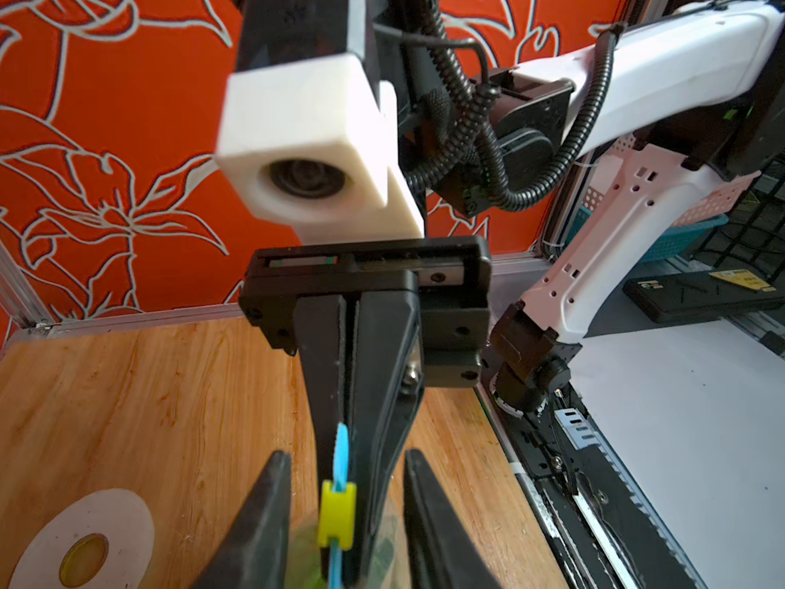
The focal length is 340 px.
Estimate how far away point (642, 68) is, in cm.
22.4
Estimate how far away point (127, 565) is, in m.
0.34
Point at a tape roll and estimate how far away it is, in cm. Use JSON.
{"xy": [100, 532], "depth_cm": 35.6}
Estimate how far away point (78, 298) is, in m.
0.64
